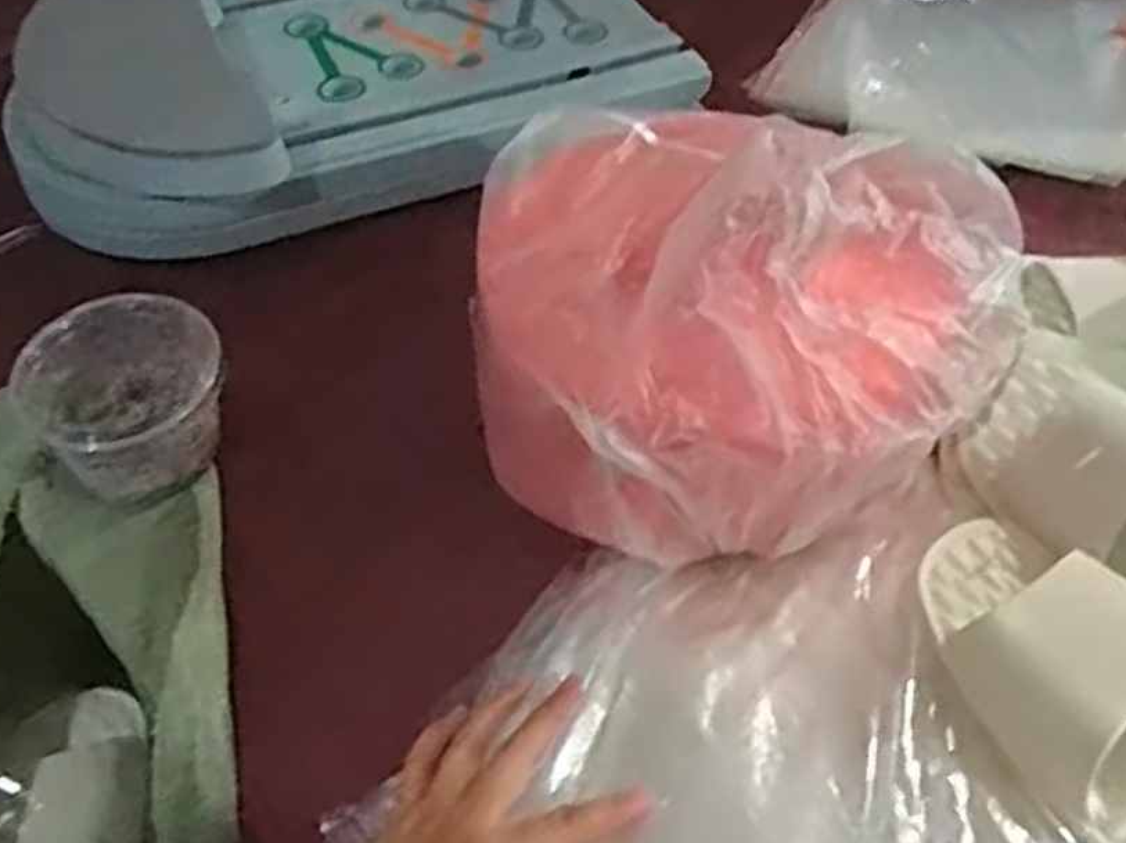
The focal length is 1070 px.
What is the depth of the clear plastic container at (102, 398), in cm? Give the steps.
Opposite edges: (7, 387), (223, 387)
Physical size ~ 12.7 cm
Size in the image = 223 - 7 = 216 px
Depth = focal length * physical size / size in the image = 1070 * 12.7 / 216 = 62.9 cm
